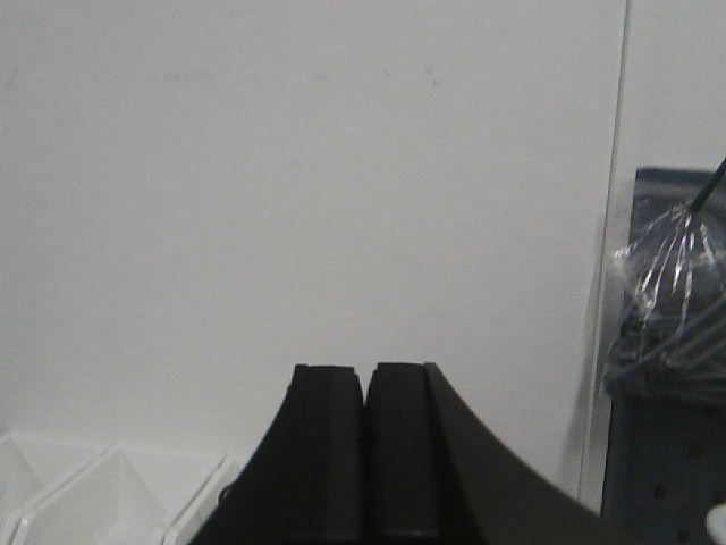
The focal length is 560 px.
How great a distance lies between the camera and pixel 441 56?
71.7cm

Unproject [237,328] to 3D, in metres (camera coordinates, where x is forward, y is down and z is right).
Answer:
(0.768, 0.102, -0.170)

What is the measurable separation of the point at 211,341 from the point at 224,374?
49 mm

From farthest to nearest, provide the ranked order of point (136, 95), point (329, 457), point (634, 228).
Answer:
point (136, 95) > point (634, 228) > point (329, 457)

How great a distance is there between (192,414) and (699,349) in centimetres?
63.9

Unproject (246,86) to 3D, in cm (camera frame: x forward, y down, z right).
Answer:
(74.1, -22.0, -15.2)

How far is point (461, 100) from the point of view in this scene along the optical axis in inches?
28.31

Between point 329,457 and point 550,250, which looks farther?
point 550,250

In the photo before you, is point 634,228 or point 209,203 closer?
point 634,228

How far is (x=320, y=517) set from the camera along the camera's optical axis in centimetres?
7.1

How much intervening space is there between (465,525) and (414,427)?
2.6 centimetres

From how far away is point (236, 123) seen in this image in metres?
0.747

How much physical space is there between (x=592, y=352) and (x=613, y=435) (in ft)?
0.340

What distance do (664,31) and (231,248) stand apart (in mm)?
608

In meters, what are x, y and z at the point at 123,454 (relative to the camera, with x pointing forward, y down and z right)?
(0.791, 0.280, -0.334)

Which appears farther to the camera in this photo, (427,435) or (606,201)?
(606,201)

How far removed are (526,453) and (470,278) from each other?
0.790 feet

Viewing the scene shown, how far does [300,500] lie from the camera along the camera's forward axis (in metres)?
0.073

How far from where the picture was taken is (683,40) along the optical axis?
68.8 cm

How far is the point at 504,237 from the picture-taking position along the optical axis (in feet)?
2.387

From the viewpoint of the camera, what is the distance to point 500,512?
6.7cm

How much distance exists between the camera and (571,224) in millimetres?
719

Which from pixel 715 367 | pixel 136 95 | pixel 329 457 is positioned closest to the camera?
pixel 329 457
